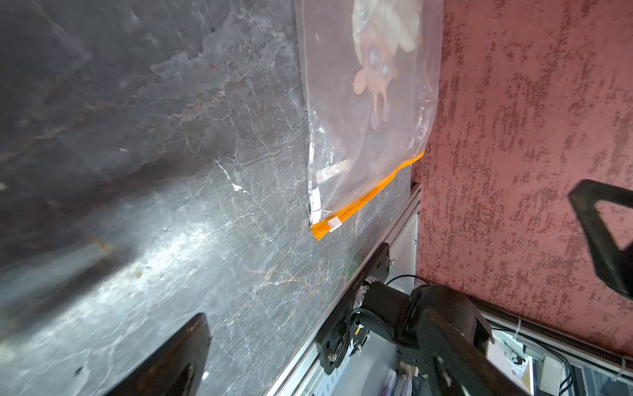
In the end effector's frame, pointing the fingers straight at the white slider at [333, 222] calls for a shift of 0.8 inches to the right and 1.6 inches down.
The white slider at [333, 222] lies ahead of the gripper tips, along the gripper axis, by 5.2 inches.
